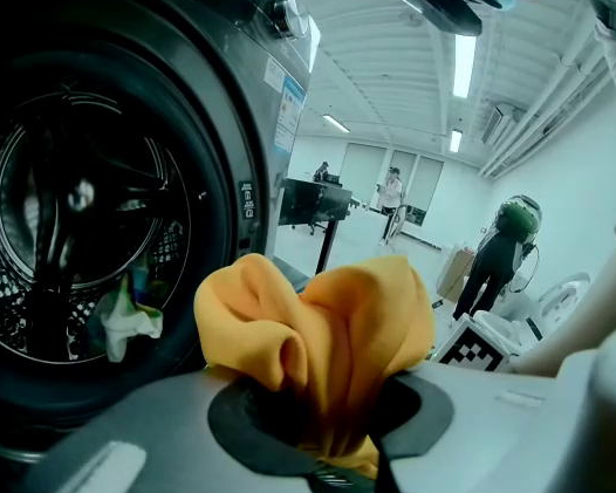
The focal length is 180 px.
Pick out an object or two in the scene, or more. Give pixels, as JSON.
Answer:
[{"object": "orange garment", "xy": [321, 328]}, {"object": "washing machine", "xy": [86, 198]}]

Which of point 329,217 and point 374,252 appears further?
point 374,252

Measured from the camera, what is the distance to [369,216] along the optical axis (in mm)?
2890

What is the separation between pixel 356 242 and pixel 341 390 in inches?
122.39

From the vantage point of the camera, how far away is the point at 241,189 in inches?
8.89

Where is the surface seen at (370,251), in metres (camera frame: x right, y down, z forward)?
(1.044, 0.070, 2.822)

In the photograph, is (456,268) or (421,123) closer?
(456,268)

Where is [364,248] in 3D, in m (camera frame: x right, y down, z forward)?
(0.953, 0.032, 2.865)

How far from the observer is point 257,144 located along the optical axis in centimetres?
20.5

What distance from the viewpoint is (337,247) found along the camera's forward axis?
8.704 ft

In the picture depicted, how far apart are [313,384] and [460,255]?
7.762ft

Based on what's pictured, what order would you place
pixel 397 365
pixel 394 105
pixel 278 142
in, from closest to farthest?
1. pixel 397 365
2. pixel 278 142
3. pixel 394 105

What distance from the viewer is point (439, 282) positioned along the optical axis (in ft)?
6.158

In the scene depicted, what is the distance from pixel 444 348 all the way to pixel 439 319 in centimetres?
181.3

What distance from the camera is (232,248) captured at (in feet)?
0.829

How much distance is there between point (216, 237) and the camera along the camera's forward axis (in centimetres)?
22.3

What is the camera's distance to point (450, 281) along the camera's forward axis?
171.1 cm

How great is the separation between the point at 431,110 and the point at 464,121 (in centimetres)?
63.1
